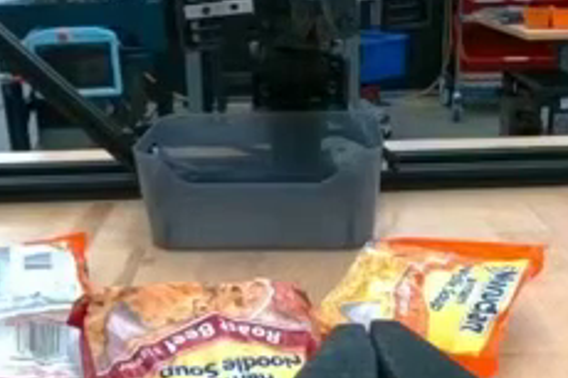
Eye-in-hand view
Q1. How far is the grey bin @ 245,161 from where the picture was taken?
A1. about 68.5cm

